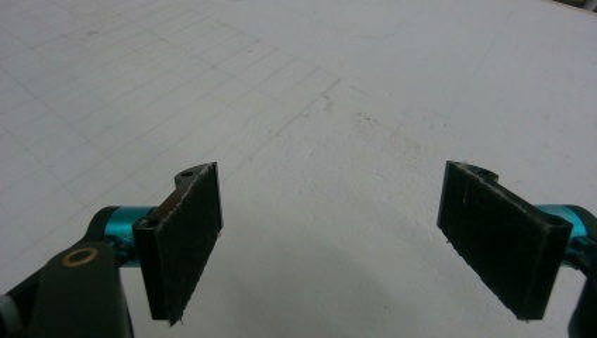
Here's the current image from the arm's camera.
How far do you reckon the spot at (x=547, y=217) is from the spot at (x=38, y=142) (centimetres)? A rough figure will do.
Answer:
Approximately 22 centimetres.
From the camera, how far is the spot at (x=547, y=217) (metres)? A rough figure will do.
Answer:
Approximately 0.06 metres.
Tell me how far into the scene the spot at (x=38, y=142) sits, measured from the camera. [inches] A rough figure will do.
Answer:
It's about 7 inches away.
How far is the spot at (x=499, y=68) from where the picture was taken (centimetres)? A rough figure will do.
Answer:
Estimated at 24 centimetres.
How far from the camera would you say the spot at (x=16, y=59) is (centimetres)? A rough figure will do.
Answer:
That's 21 centimetres.
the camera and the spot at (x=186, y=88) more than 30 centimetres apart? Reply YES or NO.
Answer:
NO.
